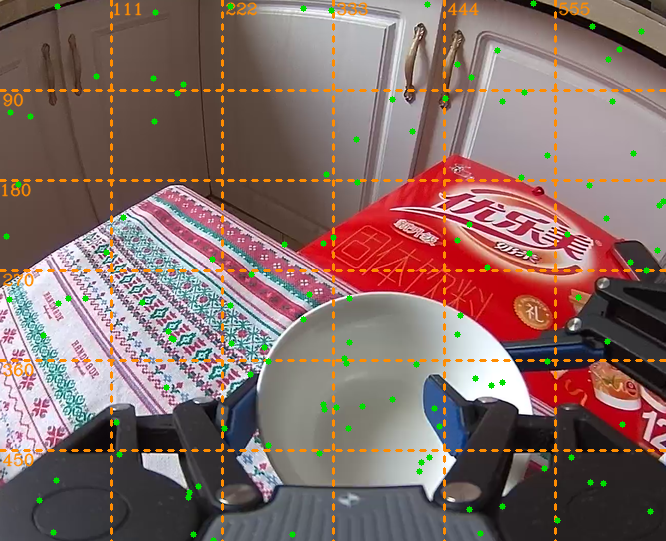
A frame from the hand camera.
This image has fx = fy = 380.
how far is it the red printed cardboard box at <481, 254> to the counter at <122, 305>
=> 32.3cm
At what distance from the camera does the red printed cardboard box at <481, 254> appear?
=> 35.3cm
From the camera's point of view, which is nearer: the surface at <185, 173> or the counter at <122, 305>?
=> the counter at <122, 305>
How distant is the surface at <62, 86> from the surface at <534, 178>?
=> 94.3cm
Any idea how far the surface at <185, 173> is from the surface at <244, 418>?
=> 104.7cm
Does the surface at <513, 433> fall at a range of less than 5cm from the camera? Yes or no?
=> no
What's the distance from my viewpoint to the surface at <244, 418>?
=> 11.3cm
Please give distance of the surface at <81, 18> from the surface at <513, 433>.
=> 93.0cm
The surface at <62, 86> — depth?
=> 59.3cm
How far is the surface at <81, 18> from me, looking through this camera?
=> 53.5cm
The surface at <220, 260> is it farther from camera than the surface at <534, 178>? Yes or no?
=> no
